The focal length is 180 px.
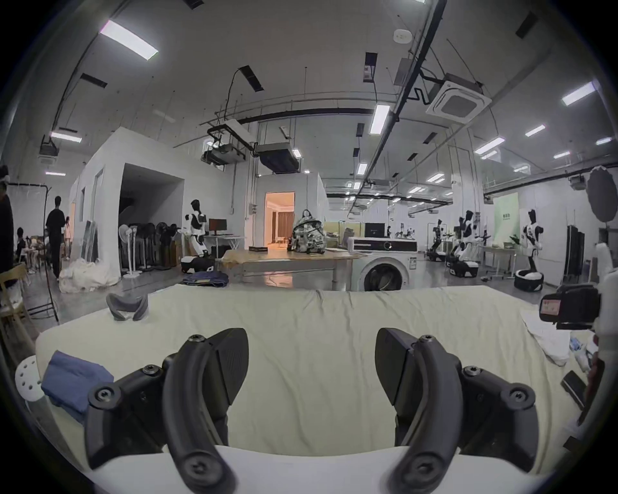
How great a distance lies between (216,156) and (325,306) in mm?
6166

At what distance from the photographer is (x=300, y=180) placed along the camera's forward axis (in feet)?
21.203

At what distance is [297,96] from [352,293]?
17.958ft

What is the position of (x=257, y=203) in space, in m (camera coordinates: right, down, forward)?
(-1.945, -1.692, 6.659)

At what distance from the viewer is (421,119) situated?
477.5 cm

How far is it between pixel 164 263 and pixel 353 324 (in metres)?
4.822

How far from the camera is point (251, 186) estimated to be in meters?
6.257

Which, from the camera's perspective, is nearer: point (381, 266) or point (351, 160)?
point (381, 266)

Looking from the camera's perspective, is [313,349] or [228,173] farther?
[228,173]

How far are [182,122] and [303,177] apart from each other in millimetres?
5314

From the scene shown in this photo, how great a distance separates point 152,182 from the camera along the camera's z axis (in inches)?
144.83

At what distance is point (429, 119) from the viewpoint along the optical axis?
4.593 metres

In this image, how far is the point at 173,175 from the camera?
367.2 cm

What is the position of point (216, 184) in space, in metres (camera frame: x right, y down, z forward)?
(-3.150, -2.151, 5.463)

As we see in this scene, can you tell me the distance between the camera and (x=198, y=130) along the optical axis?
16.568ft

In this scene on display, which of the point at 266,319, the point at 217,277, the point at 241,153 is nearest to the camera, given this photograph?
the point at 266,319

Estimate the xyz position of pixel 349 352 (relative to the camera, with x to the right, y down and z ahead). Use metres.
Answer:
(0.108, 0.285, 0.436)

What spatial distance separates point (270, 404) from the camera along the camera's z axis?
25.7 centimetres

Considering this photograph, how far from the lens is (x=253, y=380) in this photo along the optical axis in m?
0.315

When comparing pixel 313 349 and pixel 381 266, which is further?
pixel 381 266

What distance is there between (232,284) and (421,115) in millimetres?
7453

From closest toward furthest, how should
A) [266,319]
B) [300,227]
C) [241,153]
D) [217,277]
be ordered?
[266,319] < [217,277] < [300,227] < [241,153]

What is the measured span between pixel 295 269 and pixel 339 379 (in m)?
0.859
